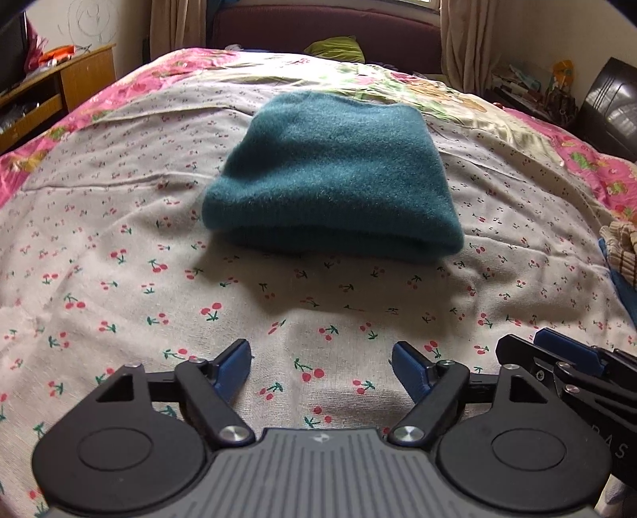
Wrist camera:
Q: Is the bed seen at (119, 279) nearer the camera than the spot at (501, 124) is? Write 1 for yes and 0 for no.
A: 1
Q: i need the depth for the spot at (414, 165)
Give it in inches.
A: 9.7 in
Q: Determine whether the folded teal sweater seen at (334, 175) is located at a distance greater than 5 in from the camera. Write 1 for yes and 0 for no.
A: 1
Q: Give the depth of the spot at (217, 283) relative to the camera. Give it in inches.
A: 8.1 in
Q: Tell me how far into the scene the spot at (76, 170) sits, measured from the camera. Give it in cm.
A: 30.2 cm
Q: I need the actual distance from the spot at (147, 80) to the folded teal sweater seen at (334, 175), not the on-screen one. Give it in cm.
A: 86.8 cm
